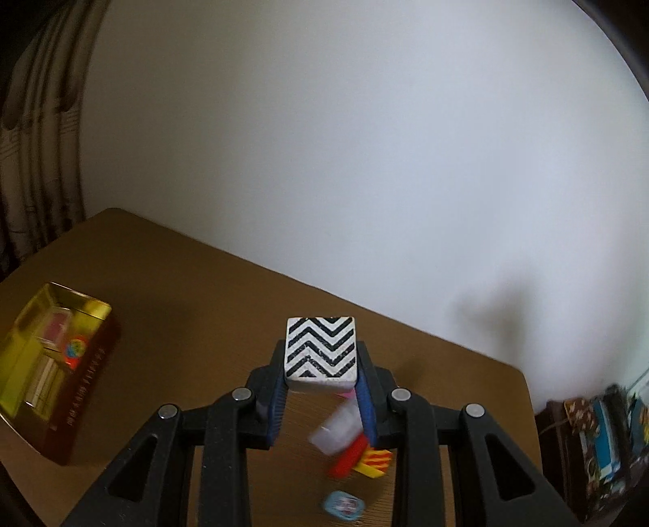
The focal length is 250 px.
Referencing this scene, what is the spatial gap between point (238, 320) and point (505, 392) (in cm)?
52.0

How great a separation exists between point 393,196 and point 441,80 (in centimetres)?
19.6

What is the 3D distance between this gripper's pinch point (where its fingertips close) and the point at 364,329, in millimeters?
297

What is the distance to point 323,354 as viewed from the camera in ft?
0.331

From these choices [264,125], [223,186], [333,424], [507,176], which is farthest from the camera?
[223,186]

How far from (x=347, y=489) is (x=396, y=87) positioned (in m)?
0.508

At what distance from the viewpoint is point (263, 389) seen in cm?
7.7

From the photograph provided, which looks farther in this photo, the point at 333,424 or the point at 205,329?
the point at 205,329

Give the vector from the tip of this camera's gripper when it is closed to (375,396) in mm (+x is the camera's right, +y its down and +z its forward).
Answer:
(16, 3, -54)

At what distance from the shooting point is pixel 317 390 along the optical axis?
99 millimetres

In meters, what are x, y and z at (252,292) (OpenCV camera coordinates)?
(-0.121, 0.026, 0.410)

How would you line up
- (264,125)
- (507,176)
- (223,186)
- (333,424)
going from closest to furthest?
(333,424), (507,176), (264,125), (223,186)

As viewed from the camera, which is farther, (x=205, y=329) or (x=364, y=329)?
(x=364, y=329)

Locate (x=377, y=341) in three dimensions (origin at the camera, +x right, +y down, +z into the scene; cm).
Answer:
(8.9, 10.7, 40.1)

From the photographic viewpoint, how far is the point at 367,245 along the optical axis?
15.48 inches

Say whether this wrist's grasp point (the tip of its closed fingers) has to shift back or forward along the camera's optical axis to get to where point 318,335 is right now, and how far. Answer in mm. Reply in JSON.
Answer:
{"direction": "back", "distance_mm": 22}

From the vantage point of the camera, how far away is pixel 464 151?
0.276 metres

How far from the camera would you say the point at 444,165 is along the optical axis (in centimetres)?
29.7

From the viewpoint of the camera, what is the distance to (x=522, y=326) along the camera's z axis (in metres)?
0.377

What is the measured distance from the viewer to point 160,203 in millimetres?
461

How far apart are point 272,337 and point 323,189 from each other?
9.30 inches

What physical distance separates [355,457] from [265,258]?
36.5cm

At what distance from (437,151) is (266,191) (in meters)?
0.276

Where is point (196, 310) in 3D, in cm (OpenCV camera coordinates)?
(-19.6, 5.1, 34.6)

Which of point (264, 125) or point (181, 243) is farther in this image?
point (181, 243)

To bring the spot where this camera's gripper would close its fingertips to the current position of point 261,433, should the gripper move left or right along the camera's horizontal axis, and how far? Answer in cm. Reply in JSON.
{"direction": "left", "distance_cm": 2.0}

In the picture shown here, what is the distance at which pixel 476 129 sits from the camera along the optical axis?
0.829 feet
